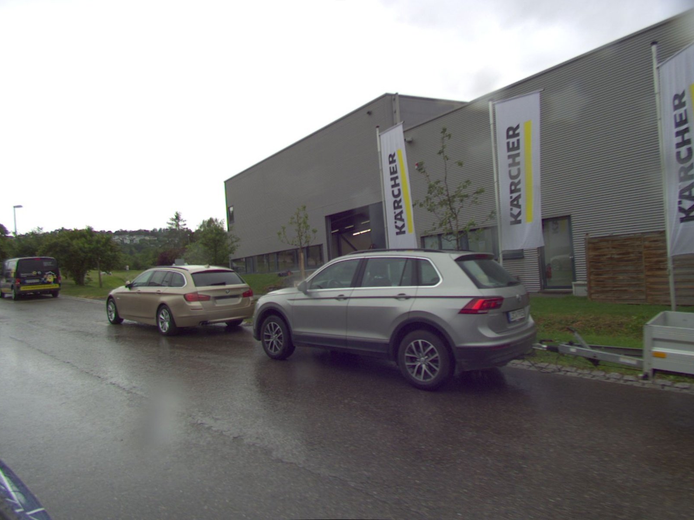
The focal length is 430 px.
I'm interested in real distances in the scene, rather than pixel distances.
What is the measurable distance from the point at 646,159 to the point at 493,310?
458 inches

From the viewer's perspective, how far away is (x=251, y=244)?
33.9 metres

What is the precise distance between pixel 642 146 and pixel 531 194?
4904 mm

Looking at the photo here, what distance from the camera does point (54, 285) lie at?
19.6 metres

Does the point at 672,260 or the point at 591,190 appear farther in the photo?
the point at 591,190

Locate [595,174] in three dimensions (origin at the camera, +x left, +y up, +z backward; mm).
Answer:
(-8043, 2686, -14079)

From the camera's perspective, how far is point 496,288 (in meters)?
4.82

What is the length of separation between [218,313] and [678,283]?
35.5 feet

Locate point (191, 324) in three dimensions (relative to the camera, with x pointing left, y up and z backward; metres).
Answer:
(3.13, -1.26, -8.67)

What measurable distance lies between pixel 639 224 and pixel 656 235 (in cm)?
265

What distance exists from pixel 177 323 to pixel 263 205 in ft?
78.2

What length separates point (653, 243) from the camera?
35.8 ft

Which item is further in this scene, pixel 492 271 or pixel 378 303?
pixel 378 303

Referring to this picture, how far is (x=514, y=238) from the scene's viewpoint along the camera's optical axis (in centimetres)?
1147

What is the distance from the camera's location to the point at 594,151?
1410 cm

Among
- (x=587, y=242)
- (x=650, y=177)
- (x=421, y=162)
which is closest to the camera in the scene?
(x=421, y=162)

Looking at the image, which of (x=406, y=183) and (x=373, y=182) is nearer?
(x=406, y=183)

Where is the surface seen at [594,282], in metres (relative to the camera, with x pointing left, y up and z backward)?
(-6.82, -0.61, -12.01)

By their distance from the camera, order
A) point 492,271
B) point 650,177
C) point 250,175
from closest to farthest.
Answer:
1. point 492,271
2. point 650,177
3. point 250,175

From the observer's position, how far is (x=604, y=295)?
466 inches

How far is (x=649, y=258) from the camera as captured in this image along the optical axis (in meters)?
10.9

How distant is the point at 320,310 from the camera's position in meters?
6.06

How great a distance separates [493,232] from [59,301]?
1808cm
